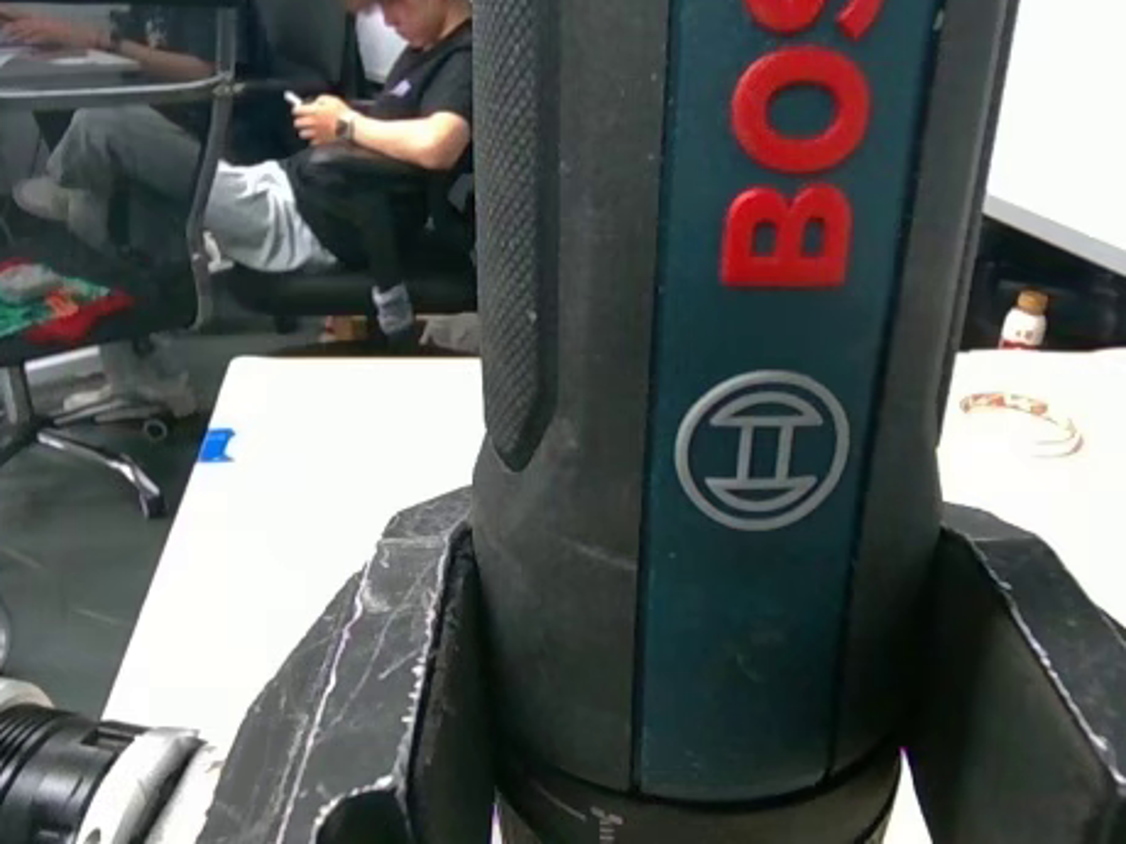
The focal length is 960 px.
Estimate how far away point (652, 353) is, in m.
0.062
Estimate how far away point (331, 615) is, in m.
0.069
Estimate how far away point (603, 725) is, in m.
0.072
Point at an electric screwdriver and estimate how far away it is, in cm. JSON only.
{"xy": [747, 28], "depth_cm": 5.6}
